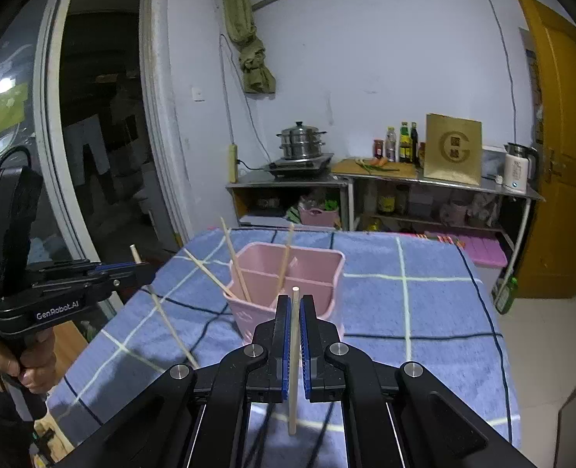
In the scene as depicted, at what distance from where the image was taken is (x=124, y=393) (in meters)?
0.253

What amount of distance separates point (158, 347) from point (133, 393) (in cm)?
10.6

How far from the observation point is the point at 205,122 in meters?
1.202

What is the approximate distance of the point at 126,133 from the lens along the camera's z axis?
7.628 feet

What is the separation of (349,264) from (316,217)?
828 mm

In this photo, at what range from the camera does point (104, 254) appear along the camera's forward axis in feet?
7.645

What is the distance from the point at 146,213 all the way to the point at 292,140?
1992 mm

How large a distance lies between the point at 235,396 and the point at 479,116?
1.717m

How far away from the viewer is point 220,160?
1.354 metres

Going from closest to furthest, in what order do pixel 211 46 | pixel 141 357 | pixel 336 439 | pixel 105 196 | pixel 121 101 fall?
pixel 336 439
pixel 141 357
pixel 211 46
pixel 121 101
pixel 105 196

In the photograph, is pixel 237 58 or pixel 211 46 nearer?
pixel 211 46

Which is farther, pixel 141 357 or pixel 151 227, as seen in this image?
pixel 151 227

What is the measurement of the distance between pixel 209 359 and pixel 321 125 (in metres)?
1.555

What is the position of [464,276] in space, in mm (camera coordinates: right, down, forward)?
(371, 86, 396)

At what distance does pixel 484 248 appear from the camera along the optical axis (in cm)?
104.8

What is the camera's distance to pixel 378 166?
1.138m

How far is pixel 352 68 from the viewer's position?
1.234 metres

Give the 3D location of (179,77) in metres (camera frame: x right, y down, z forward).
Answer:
(-0.579, -0.840, 0.973)

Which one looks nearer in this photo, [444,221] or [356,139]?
[444,221]

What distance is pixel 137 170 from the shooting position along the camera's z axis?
8.740 feet

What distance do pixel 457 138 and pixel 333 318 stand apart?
103.5 centimetres

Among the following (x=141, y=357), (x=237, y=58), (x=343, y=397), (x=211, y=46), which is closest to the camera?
(x=343, y=397)

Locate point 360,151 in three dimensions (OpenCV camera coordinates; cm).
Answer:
(48.1, -55.5, 147.5)
